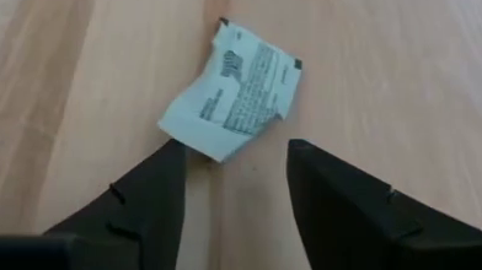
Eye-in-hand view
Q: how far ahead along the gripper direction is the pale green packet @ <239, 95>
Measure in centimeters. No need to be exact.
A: 2 centimeters.
